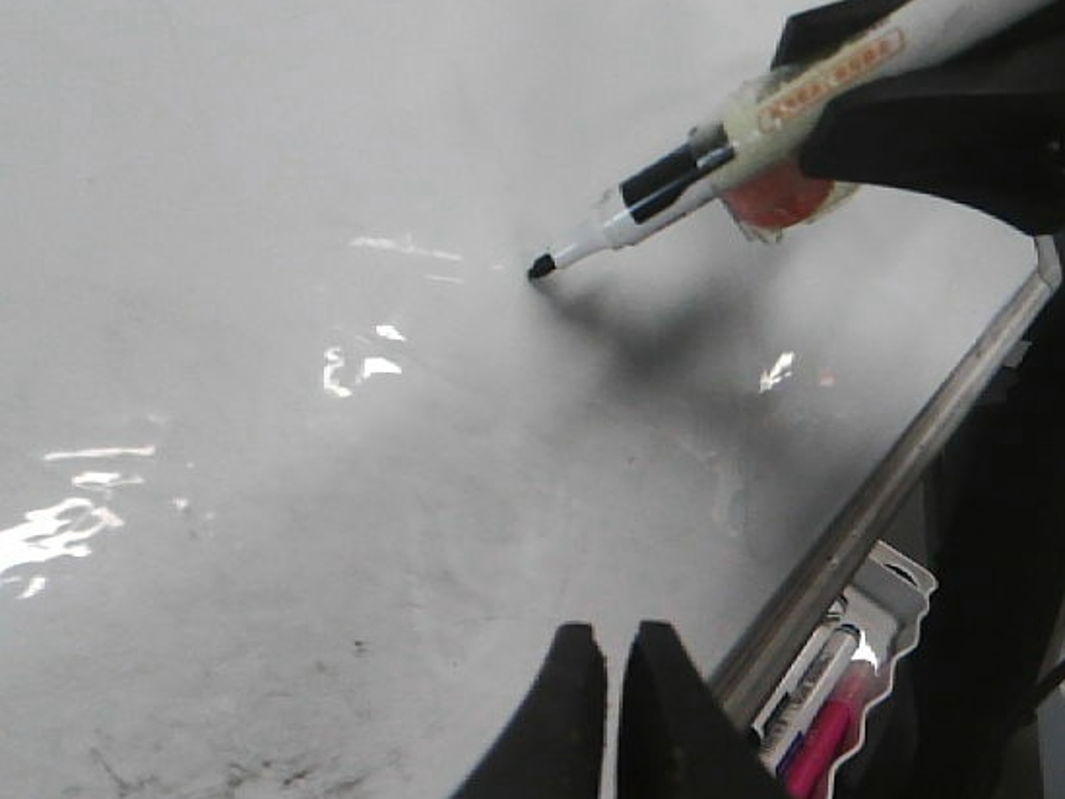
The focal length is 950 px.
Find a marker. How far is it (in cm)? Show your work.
Pixel: (771, 115)
Endpoints: (760, 79), (799, 144)
Size in pixels = sqrt((799 - 760)^2 + (144 - 79)^2) = 76 px
Actual size ≈ 1.7 cm
Depth = focal length * actual size / size in pixels = 950 * 1.7 / 76 = 21.2 cm
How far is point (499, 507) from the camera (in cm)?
23.1
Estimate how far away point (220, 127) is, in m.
0.187
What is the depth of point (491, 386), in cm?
23.4
